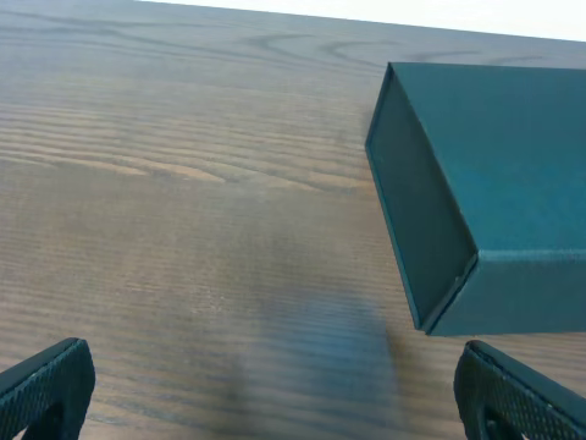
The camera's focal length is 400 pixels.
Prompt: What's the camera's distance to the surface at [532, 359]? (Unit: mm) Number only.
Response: 241

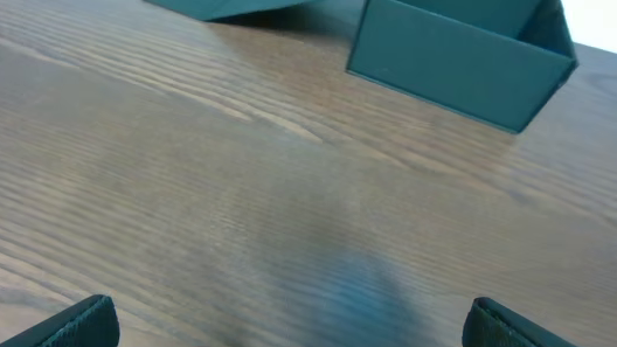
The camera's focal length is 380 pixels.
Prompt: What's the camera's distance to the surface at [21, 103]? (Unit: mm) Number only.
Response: 283

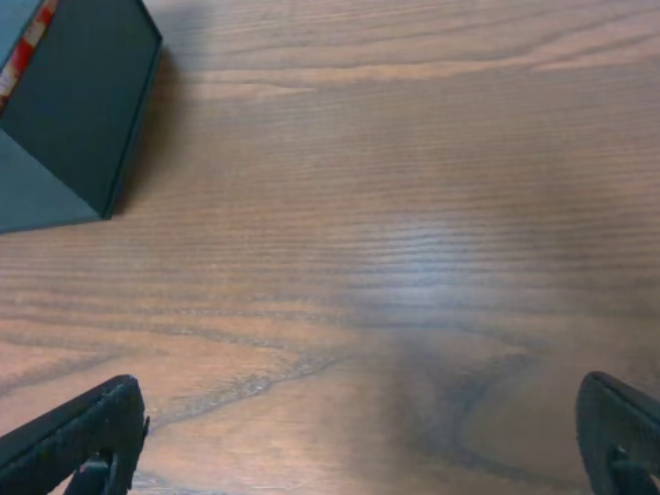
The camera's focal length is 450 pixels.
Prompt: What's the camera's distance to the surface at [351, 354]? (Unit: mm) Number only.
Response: 200

